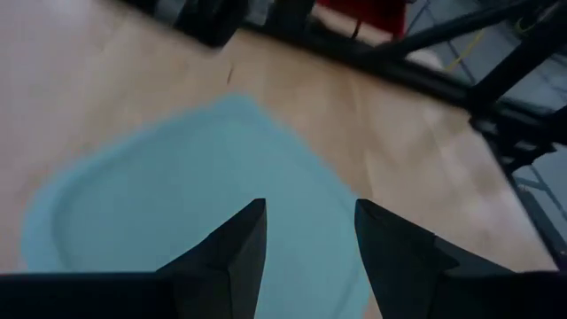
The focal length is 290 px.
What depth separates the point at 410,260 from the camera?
67mm

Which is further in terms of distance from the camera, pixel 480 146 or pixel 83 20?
pixel 480 146

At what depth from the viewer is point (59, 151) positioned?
21.7 centimetres

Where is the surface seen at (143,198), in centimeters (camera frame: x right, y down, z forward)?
(-10.8, 2.7, 21.7)

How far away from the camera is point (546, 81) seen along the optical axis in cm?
307.0

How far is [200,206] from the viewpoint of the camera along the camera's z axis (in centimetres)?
23.0

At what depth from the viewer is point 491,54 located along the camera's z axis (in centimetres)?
276.3

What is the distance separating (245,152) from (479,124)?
0.429 metres

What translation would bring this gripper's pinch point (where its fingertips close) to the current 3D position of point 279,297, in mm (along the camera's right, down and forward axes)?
(-15, 79, 98)

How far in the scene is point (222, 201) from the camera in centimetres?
23.9

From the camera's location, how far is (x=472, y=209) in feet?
1.142

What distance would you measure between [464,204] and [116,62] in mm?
426

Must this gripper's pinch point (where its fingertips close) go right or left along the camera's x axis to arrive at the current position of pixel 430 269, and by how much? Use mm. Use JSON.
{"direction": "right", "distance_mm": 20}

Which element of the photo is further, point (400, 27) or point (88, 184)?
point (400, 27)

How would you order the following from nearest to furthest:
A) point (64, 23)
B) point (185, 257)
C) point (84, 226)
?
point (185, 257)
point (84, 226)
point (64, 23)

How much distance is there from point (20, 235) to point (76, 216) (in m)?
0.029

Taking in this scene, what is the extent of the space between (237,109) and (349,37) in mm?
256

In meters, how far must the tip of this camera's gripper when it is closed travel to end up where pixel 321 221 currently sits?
0.157

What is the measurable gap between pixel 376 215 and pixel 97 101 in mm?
269

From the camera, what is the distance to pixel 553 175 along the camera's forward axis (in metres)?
2.131

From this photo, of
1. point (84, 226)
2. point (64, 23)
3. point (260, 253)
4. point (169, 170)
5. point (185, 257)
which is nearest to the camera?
point (185, 257)

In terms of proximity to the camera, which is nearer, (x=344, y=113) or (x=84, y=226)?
(x=84, y=226)

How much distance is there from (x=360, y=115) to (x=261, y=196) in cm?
20.1

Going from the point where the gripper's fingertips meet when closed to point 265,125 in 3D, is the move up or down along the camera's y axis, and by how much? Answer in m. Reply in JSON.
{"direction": "up", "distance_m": 0.059}

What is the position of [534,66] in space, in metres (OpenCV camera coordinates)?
(0.384, -0.148, 0.437)

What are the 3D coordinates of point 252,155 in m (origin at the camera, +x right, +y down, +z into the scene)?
(-0.033, -0.006, 0.280)

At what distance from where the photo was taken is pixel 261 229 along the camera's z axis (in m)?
0.090
